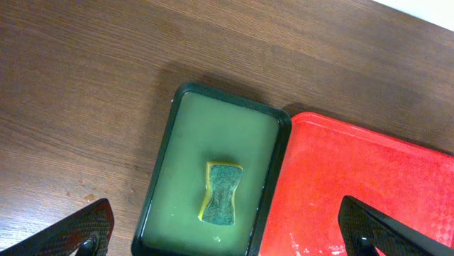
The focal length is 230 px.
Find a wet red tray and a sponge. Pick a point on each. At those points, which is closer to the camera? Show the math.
Wet red tray: pixel (345, 160), depth ≈ 42.2 cm
Sponge: pixel (224, 173), depth ≈ 35.6 cm
Compare the depths: 35.6 < 42.2
Answer: sponge
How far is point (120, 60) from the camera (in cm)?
36.9
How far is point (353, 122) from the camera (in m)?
0.432
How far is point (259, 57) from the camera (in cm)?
40.8
